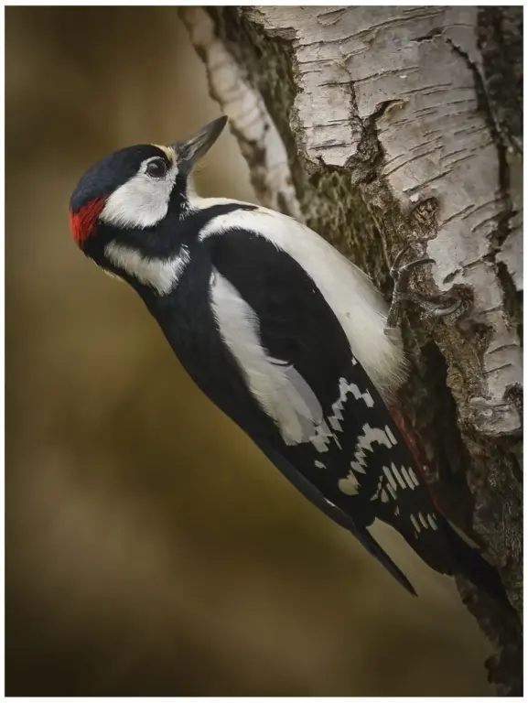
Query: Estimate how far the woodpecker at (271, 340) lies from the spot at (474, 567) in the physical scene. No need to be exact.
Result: Approximately 12 cm
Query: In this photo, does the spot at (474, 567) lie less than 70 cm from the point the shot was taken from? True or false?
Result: True
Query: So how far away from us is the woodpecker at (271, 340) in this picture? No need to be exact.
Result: Approximately 36 cm
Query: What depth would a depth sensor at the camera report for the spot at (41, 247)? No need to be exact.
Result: Approximately 37 cm
